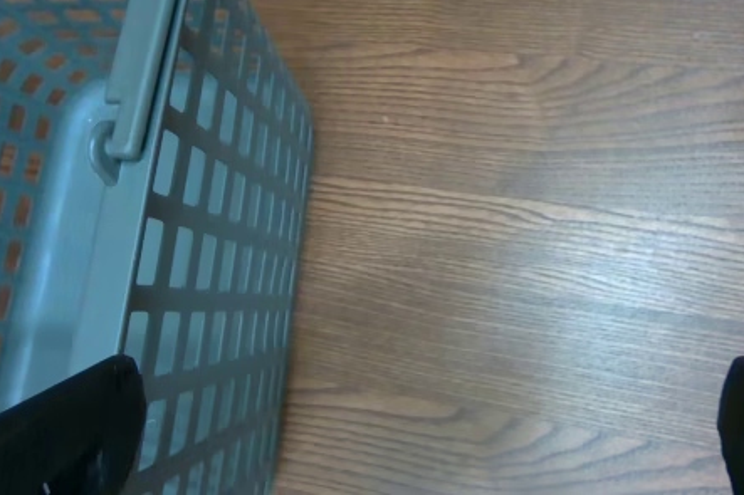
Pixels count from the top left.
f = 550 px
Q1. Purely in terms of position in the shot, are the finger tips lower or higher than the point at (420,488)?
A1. higher

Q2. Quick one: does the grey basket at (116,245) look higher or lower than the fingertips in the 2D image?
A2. higher

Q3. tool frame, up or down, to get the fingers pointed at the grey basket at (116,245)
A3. down

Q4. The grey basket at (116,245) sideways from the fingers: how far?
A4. 0.103 meters left

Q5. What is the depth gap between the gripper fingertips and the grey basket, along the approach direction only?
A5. ~0.086 meters

